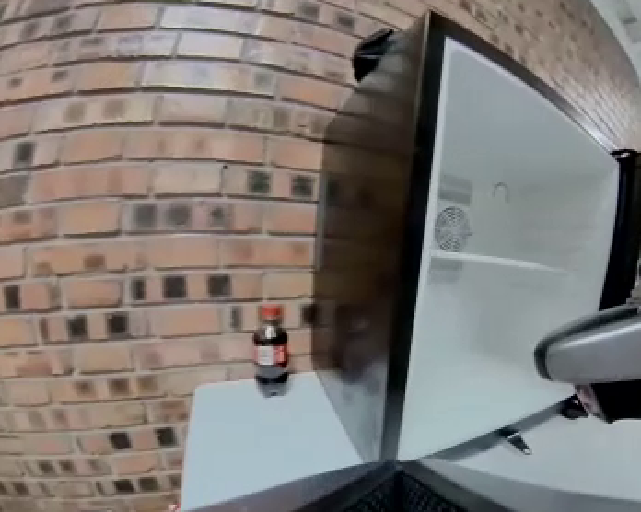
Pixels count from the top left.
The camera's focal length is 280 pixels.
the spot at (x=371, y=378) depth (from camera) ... 258 millimeters.
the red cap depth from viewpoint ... 459 millimeters.
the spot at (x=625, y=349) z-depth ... 83 millimeters.
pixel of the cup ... Not in the image.
